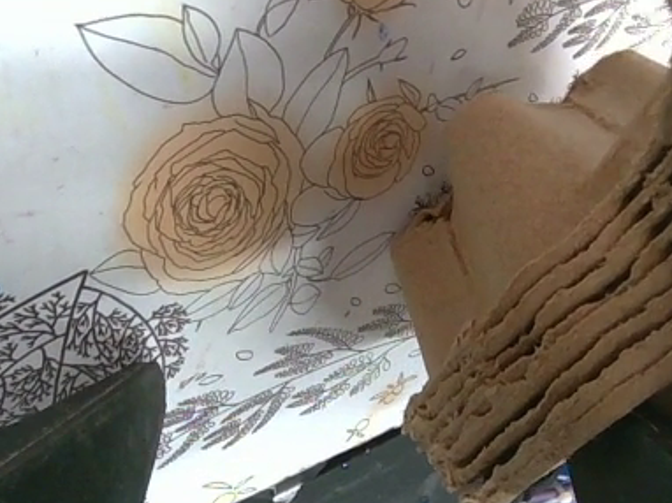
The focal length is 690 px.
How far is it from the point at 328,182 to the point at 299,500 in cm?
13.1

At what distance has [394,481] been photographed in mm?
274

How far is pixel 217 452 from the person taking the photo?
188 millimetres

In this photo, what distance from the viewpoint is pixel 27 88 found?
0.109 metres

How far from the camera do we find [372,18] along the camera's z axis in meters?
0.141

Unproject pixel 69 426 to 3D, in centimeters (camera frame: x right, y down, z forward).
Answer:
(-4.0, 2.7, 10.4)

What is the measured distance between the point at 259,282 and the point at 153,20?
0.066 metres

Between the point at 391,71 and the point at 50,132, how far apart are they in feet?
0.235

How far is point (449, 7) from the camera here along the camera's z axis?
5.97 inches

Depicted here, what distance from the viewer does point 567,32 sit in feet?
0.592

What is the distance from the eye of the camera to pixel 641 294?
0.300 feet

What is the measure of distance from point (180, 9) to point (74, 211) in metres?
0.039

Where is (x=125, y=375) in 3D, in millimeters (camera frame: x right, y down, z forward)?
(-40, 24, 133)

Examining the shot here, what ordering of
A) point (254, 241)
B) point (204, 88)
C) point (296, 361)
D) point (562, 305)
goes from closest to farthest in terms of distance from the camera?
point (562, 305), point (204, 88), point (254, 241), point (296, 361)

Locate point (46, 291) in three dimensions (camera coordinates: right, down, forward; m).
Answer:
(-0.053, 0.007, 0.129)

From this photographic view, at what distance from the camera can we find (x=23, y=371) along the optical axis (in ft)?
0.445

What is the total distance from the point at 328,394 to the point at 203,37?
0.117 metres

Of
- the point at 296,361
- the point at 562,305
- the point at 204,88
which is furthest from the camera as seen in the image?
the point at 296,361

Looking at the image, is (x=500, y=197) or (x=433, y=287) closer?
(x=500, y=197)

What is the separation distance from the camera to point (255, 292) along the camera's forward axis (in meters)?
0.163

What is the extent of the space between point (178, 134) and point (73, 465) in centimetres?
6.0

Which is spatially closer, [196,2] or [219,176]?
[196,2]

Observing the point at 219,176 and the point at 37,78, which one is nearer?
the point at 37,78
